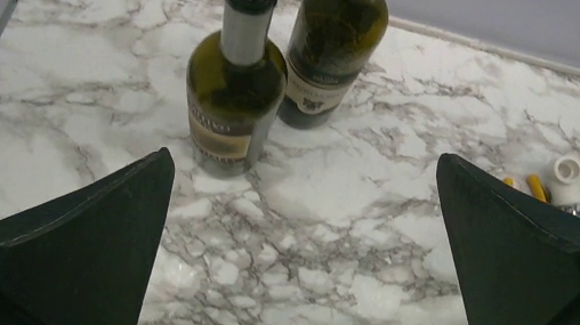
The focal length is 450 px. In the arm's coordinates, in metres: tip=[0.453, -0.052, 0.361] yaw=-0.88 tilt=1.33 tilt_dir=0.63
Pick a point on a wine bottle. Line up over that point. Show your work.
Wine bottle: at (339, 27)
Where the gripper would land: (234, 267)
Offset right in the image ≈ 0.053 m
Offset up in the image ≈ 0.160 m
Image right, in the arm's axes = (cos(yaw), sin(yaw)) = (cos(-0.88), sin(-0.88)) = (0.637, -0.771)
Image up, in the arm's axes = (-sin(yaw), cos(yaw)) = (0.771, 0.637)
Move = offset right × image right + offset up × image up = 0.053 × (0.637, -0.771) + 0.160 × (0.771, 0.637) = (0.157, 0.061) m
Target = tip + move = (0.453, -0.052) + (0.157, 0.061) = (0.610, 0.009) m
Distance to move = √(0.157² + 0.061²) = 0.168 m
Lined up before moving (within 0.02 m)? 0.168 ≥ 0.02, so no
